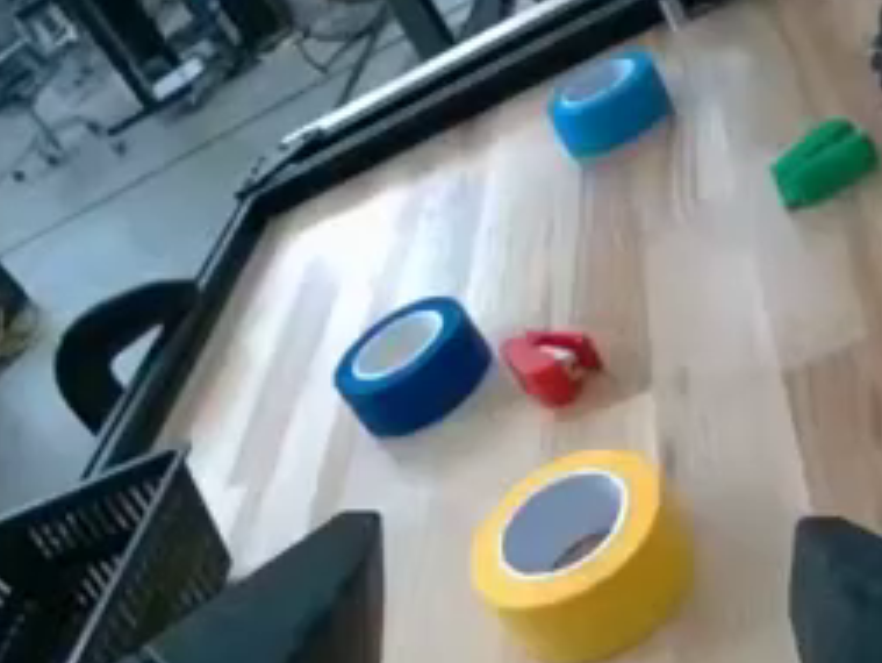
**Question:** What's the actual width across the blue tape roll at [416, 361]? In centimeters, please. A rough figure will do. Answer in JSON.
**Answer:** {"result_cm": 6}

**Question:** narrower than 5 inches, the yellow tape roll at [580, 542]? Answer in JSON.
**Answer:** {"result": true}

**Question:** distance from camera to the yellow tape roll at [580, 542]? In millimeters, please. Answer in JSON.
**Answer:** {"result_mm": 320}

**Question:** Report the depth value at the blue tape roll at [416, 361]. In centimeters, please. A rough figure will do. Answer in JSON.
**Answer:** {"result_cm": 45}

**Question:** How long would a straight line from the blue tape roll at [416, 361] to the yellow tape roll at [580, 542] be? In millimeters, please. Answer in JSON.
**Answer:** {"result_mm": 150}

